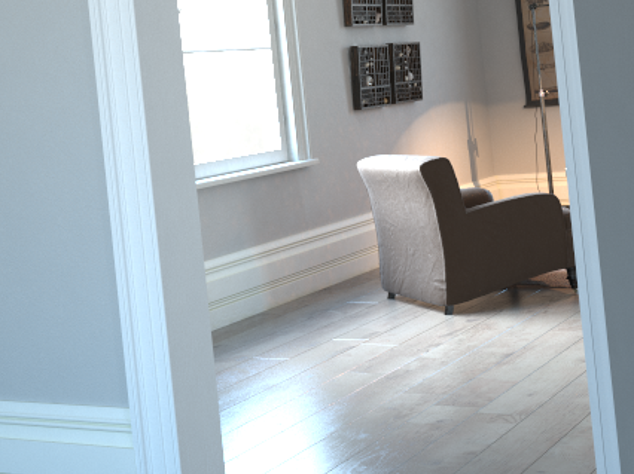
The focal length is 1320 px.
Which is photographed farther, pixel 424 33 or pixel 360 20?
pixel 424 33

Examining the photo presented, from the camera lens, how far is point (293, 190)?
308 inches

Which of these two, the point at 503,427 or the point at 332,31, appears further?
the point at 332,31

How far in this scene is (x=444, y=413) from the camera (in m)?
4.88

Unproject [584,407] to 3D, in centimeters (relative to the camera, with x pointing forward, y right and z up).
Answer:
(482, 91, -58)

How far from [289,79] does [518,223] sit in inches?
67.7

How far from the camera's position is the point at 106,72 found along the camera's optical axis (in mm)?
3603

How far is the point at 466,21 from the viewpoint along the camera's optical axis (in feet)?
34.2

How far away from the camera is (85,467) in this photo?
3.81 meters

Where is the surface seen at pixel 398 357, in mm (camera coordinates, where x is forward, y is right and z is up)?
(5898, 342, -515)

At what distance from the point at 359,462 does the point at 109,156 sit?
4.49 ft

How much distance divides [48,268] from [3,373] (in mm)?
385

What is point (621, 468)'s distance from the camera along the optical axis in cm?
239

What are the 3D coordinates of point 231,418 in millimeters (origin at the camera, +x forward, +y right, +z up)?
(5038, -325, -677)

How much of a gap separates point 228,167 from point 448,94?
321 cm

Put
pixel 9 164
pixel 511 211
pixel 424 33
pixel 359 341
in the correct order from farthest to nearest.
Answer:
pixel 424 33 → pixel 511 211 → pixel 359 341 → pixel 9 164

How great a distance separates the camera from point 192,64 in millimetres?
28073

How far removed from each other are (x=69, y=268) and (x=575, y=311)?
3461 mm

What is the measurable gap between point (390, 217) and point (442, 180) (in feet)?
1.90

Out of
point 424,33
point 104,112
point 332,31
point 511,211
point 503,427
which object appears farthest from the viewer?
point 424,33

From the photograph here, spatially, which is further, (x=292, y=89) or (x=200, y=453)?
(x=292, y=89)

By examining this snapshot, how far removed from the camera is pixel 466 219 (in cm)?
677

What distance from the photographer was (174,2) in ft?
12.3
